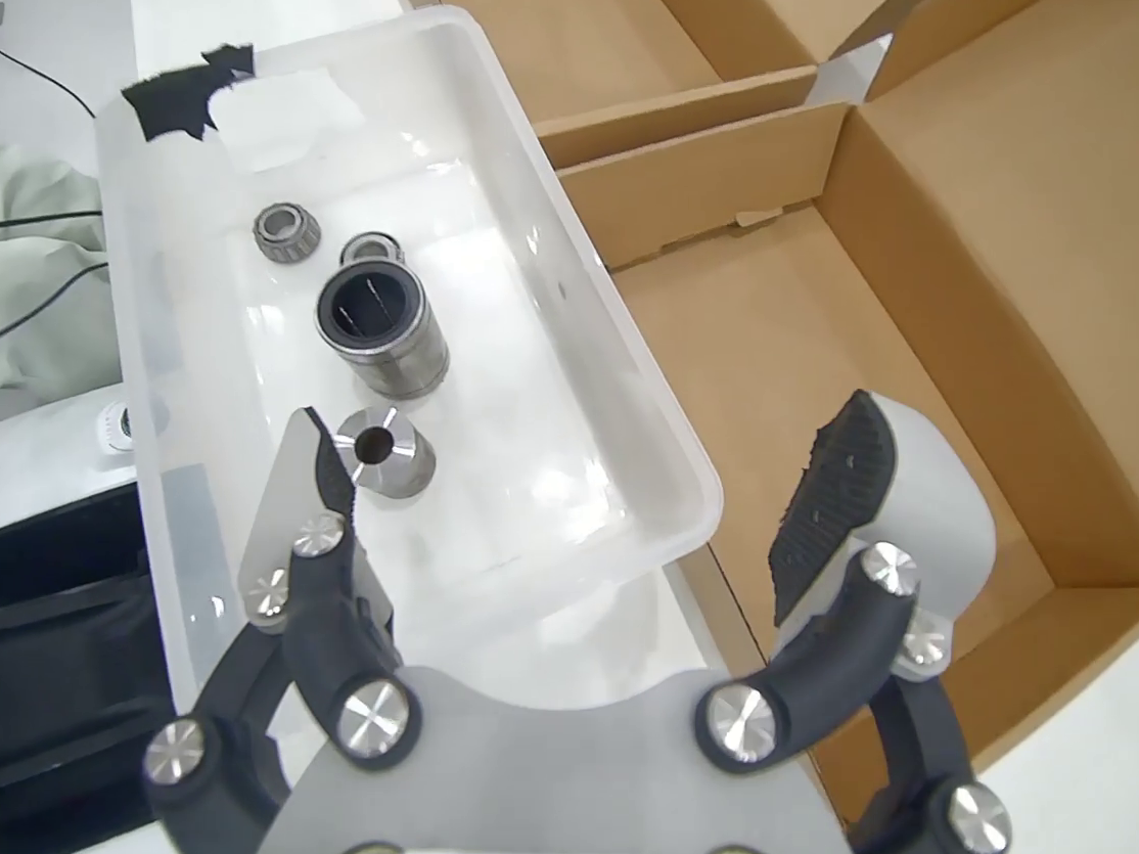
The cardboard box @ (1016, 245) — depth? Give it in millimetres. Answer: 245
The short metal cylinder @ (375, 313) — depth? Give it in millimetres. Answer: 248
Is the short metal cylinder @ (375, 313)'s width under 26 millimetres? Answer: nope
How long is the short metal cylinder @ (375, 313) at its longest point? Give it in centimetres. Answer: 7.7
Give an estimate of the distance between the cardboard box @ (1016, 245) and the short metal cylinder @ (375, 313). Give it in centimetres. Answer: 34.0
